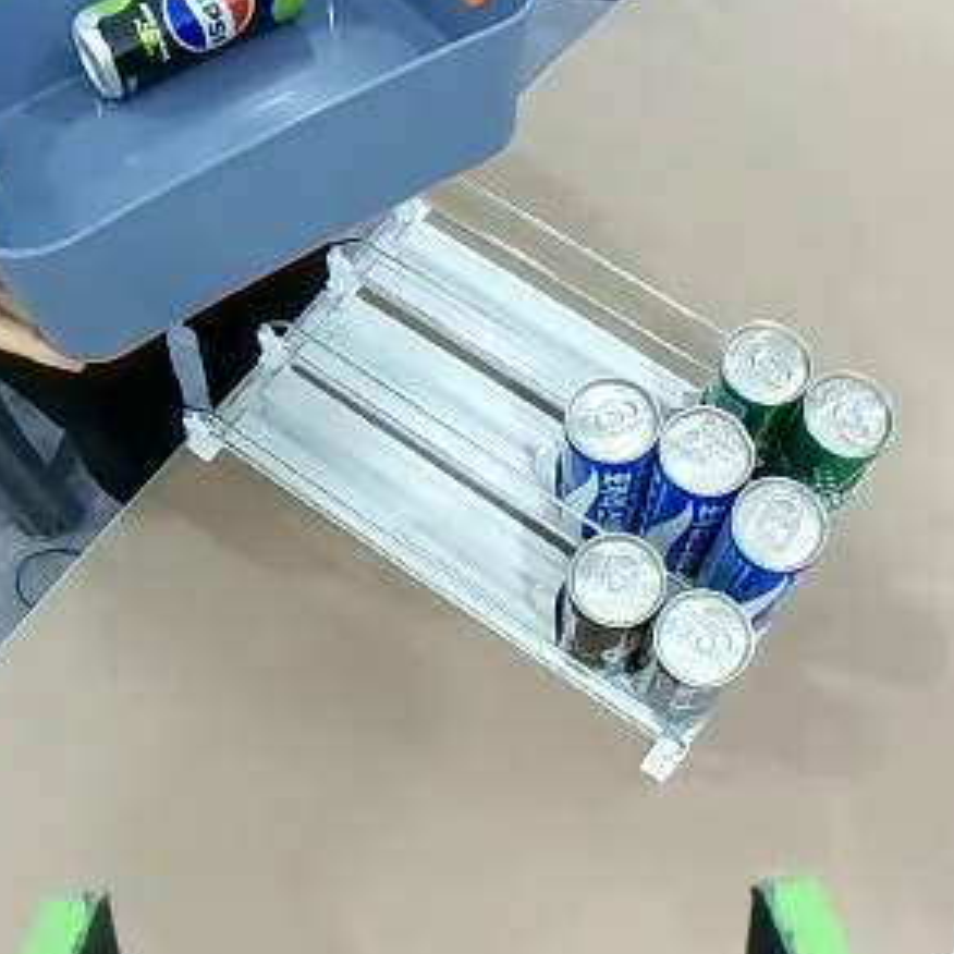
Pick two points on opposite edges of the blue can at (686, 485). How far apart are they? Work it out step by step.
Physical size ≈ 4.8 cm
Edges: (653, 467), (731, 509)
Size in pixels = √((731 − 653)² + (509 − 467)²) = 89 px
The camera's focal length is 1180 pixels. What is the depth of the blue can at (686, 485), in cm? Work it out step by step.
Distance from the camera = focal length × physical size ÷ size in pixels = 1180 × 4.8 ÷ 89 = 63.6 cm
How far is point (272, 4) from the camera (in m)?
0.564
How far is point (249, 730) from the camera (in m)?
0.711
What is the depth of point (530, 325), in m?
0.788
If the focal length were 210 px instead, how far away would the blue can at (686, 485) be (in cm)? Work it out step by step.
Distance from the camera = focal length × physical size ÷ size in pixels = 210 × 4.8 ÷ 89 = 11.3 cm
